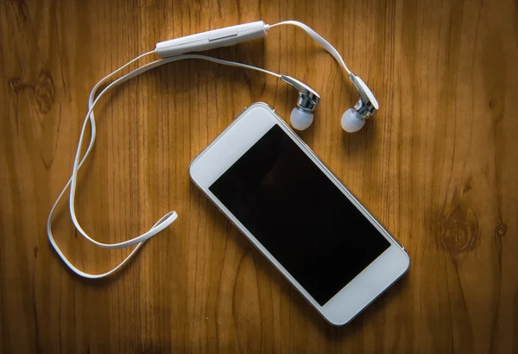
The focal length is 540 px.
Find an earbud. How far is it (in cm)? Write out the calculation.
Position in the image: (360, 107)
Endpoints: (352, 132), (364, 83)
Apparent size = √((364 − 352)² + (132 − 83)²) = 50 px
Physical size ≈ 2.8 cm
Depth = focal length × physical size / apparent size = 540 × 2.8 / 50 = 30.2 cm
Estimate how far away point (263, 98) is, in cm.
31.4
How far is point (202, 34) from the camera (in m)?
0.301
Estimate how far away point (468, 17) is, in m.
0.309
